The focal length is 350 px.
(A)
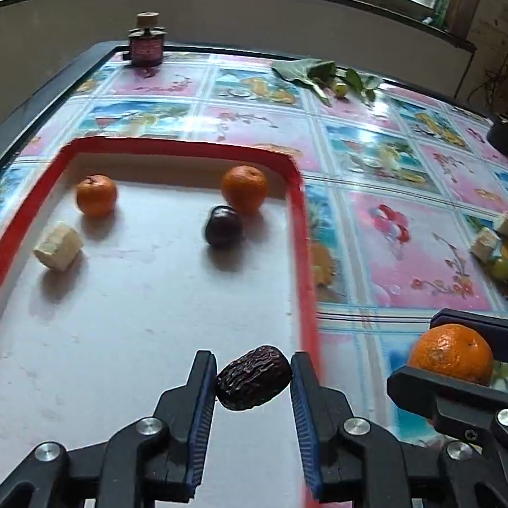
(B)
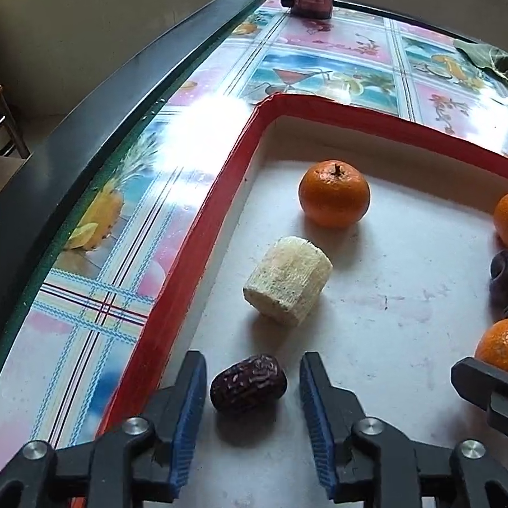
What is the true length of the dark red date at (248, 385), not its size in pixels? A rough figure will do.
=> 3 cm
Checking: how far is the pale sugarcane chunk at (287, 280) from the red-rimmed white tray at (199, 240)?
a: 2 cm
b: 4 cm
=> b: 4 cm
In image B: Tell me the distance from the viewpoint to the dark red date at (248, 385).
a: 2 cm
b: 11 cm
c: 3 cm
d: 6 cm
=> b: 11 cm
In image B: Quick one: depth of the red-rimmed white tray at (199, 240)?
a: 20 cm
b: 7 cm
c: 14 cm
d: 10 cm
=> c: 14 cm
